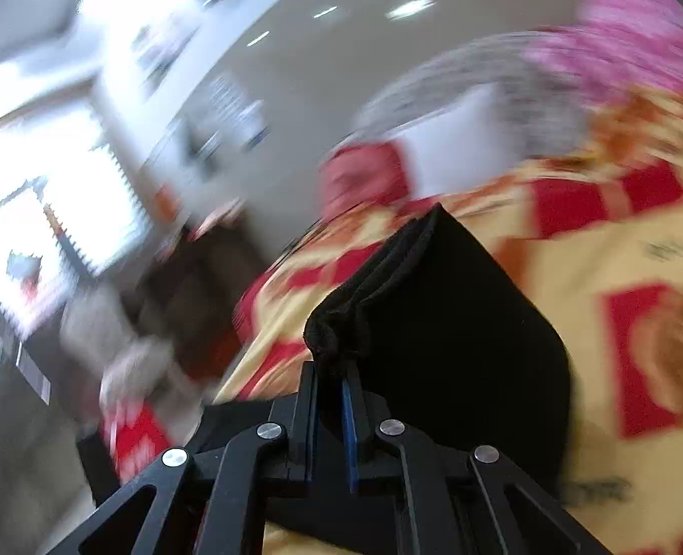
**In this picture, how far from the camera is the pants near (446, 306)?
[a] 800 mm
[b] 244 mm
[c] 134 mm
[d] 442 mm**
c

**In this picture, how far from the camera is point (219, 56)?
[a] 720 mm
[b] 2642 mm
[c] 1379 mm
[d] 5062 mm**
c

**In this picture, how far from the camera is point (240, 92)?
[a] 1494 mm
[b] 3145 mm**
a

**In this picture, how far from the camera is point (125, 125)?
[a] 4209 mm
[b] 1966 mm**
b

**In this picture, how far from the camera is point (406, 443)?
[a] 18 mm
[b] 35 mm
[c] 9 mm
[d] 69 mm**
d

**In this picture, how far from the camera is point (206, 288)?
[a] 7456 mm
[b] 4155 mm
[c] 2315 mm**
c

